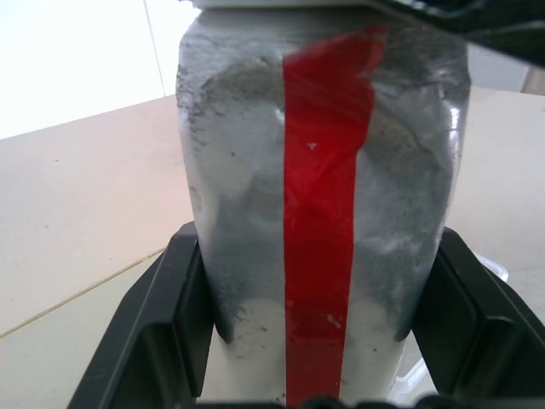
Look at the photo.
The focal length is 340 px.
Say the depth of the point at (157, 54).
(1) 338 mm
(2) 601 mm
2

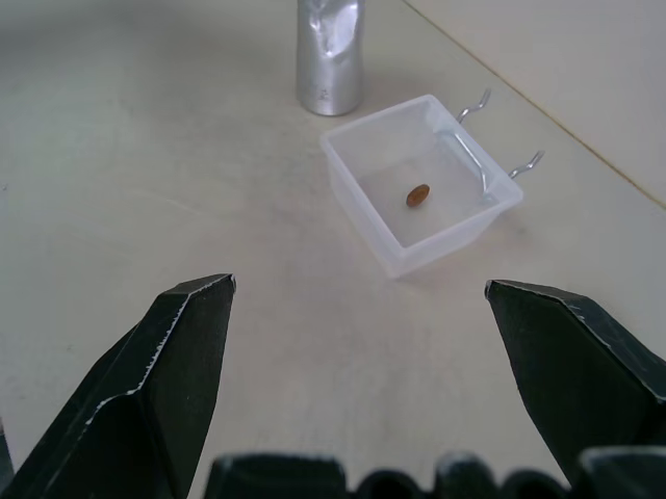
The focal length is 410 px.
Say the depth of the point at (559, 365).
(1) 76 mm
(2) 40 mm
1

